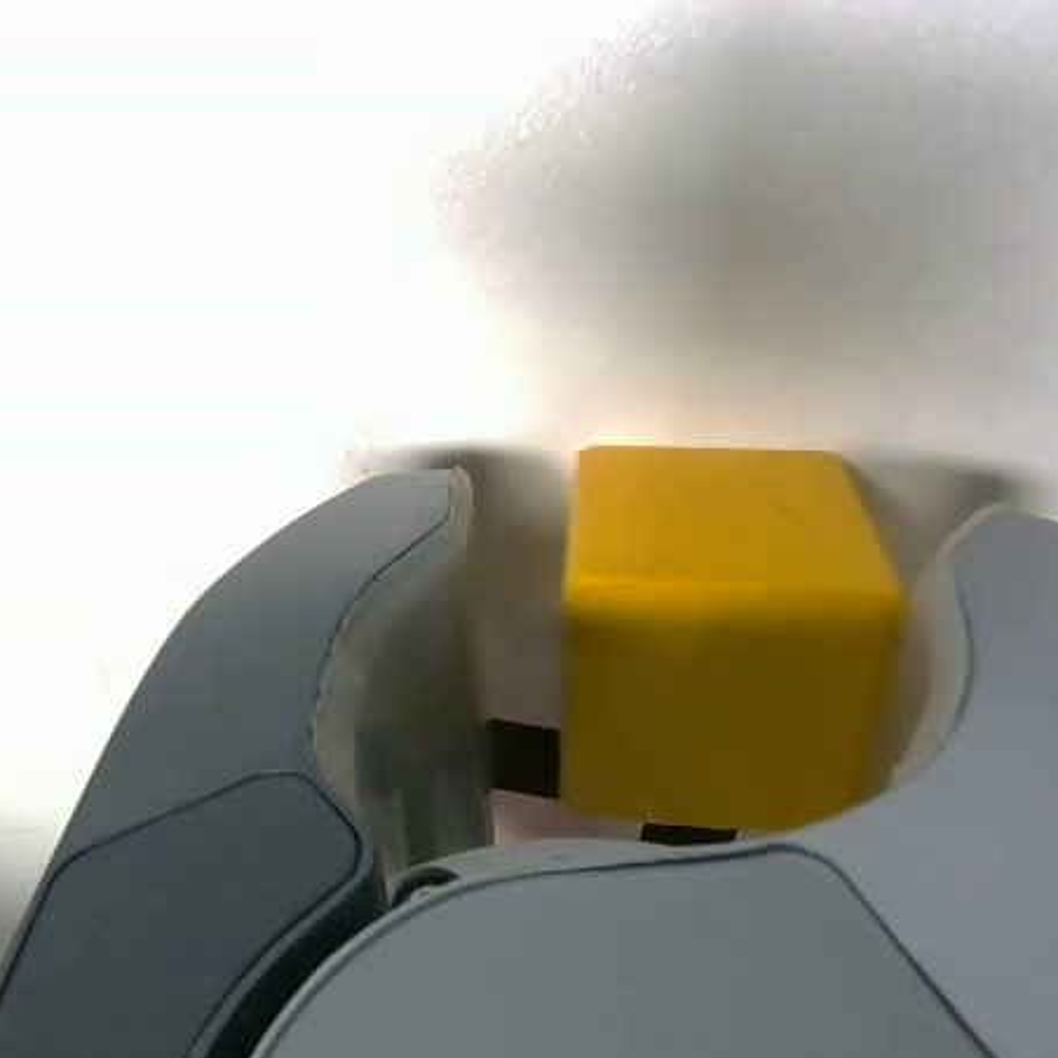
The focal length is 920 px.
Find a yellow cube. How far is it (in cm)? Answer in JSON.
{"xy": [726, 622], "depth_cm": 10.4}
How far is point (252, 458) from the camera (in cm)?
15.5
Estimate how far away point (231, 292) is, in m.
0.140
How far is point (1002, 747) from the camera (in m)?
0.067
